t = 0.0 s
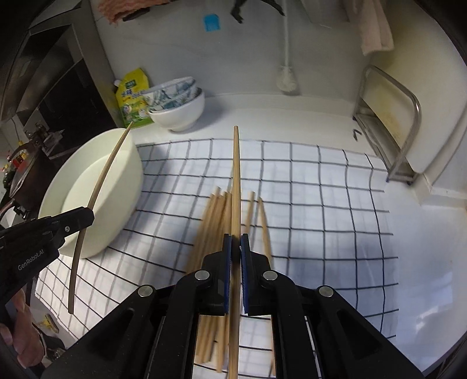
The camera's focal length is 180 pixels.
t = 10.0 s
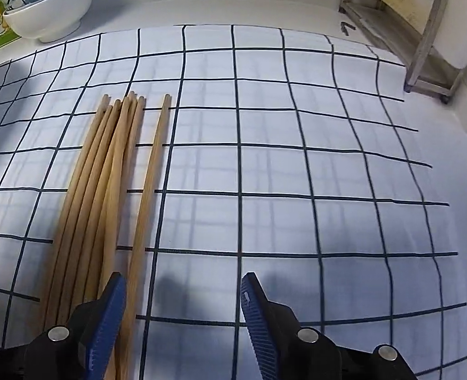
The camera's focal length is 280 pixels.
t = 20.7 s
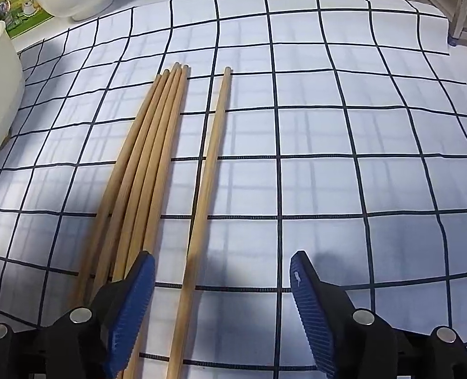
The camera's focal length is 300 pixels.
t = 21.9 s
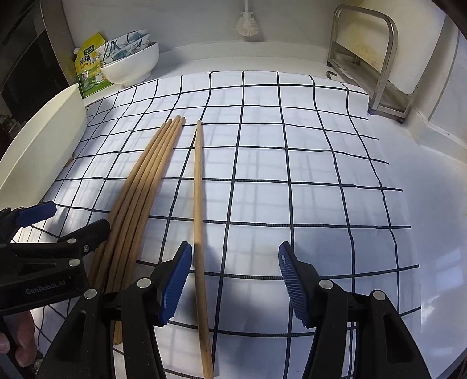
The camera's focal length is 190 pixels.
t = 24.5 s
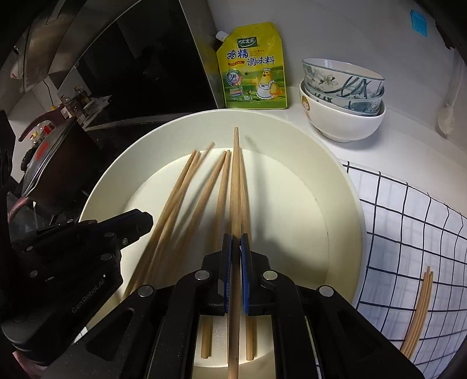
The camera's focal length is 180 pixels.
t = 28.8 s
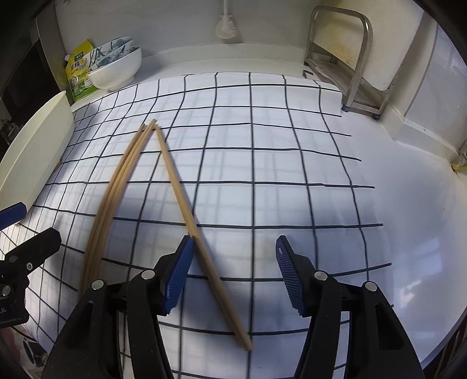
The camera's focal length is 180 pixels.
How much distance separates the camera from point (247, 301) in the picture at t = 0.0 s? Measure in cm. 6 centimeters
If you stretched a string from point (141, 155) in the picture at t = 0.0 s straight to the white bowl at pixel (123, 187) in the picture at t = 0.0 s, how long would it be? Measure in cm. 16 centimeters
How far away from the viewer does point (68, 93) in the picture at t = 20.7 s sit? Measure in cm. 24 centimeters
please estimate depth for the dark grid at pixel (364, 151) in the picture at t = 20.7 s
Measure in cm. 17 centimeters
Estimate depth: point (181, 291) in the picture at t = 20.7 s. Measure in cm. 14 centimeters
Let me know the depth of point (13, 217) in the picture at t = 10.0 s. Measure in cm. 15 centimeters
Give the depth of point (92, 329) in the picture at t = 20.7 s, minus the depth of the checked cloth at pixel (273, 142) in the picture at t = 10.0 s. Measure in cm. -13 centimeters
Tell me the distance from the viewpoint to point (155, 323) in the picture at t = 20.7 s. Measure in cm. 13 centimeters
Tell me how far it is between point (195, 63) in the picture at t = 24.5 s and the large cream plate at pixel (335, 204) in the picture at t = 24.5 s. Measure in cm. 30 centimeters
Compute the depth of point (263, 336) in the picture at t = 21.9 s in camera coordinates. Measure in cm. 9 centimeters
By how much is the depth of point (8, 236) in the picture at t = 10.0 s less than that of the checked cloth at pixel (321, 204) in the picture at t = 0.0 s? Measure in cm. 9 centimeters
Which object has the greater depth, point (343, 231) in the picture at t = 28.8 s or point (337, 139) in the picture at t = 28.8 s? Point (337, 139) in the picture at t = 28.8 s
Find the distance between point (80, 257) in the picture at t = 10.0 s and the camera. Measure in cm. 14 centimeters
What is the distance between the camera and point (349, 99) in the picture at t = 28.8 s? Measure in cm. 19 centimeters
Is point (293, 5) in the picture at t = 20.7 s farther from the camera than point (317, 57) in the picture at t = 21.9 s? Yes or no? No
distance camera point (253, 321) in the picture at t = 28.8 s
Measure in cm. 10 centimeters
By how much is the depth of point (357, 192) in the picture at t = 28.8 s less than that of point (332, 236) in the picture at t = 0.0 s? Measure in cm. 7 centimeters
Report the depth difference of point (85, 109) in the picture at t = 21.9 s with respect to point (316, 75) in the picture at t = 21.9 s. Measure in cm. -6 centimeters
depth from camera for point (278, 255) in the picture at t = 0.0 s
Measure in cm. 21 centimeters
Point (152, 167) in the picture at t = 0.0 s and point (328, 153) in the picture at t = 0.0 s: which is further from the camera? Point (152, 167) in the picture at t = 0.0 s
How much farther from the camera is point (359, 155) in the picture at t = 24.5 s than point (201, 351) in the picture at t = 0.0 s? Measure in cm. 7 centimeters
